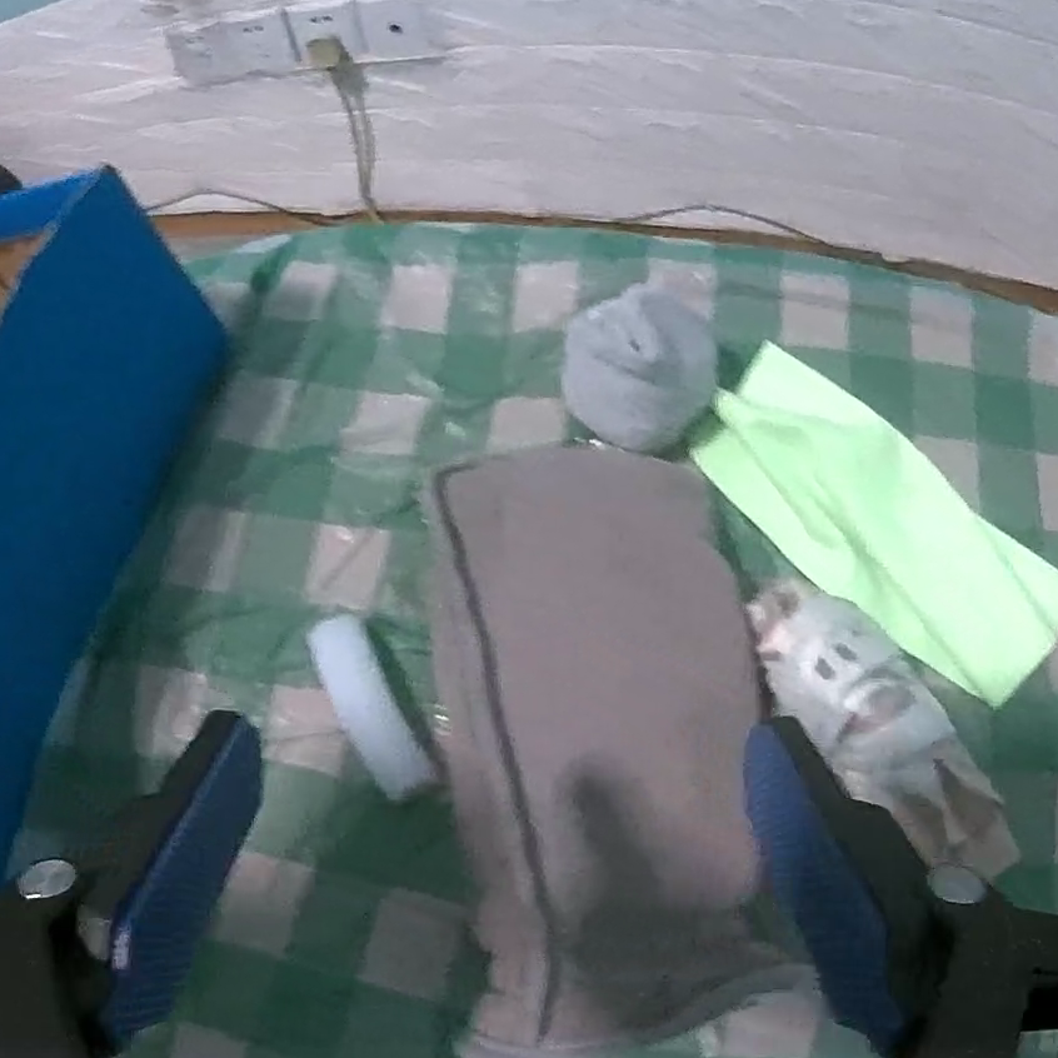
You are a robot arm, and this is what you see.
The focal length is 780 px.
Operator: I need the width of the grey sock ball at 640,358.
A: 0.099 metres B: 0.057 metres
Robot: B
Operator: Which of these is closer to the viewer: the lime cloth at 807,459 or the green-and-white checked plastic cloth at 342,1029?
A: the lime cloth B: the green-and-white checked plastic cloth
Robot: B
